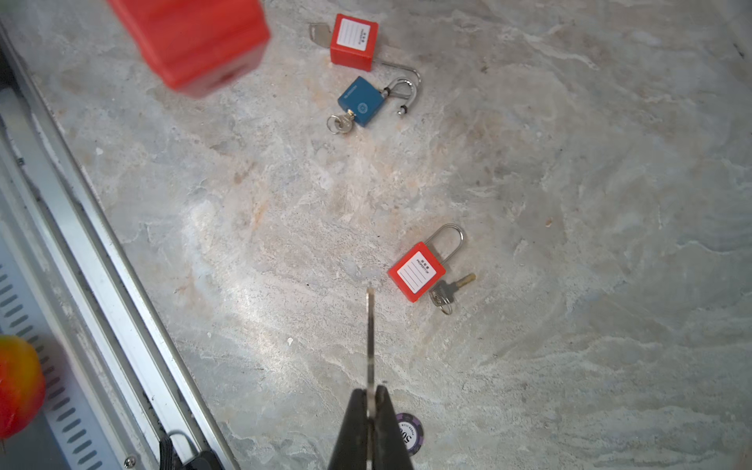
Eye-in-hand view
Tell me the width of the white label at pixel [416, 271] in the real world. I need it in inches. 1.2
What depth would a depth sensor at the camera report for the white label at pixel [416, 271], in inches? 10.4
In this picture, how far from the camera is the purple poker chip, in inches? 10.7
Between the purple poker chip at pixel [411, 426] and the key at pixel [442, 292], what's the distance, in inches? 5.2
